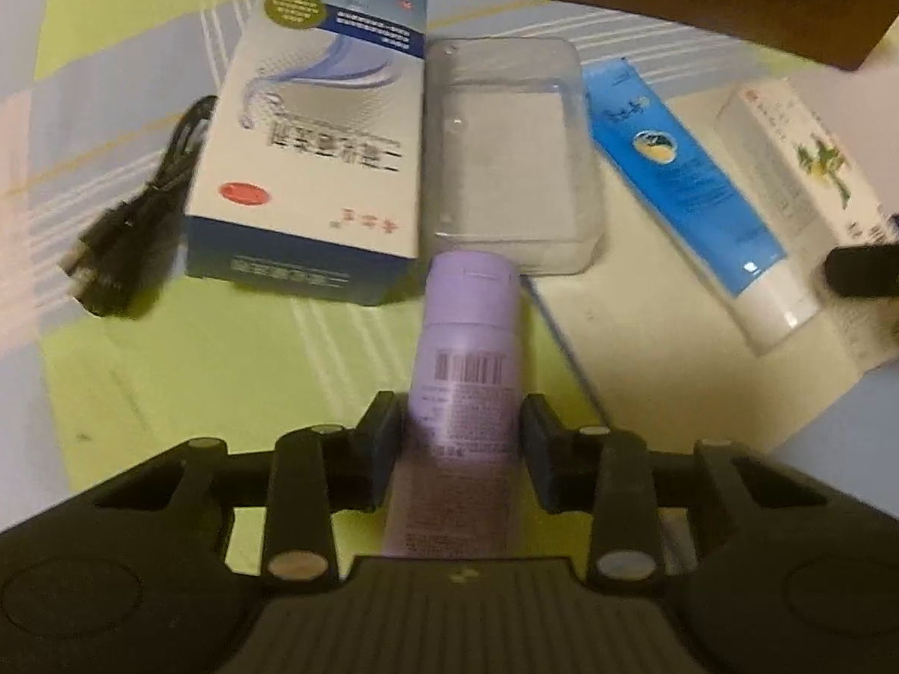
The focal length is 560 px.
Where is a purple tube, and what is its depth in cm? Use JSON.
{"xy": [460, 466], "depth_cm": 13.1}
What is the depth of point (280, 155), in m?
0.147
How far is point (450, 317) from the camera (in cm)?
15.0
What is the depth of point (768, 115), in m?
0.200
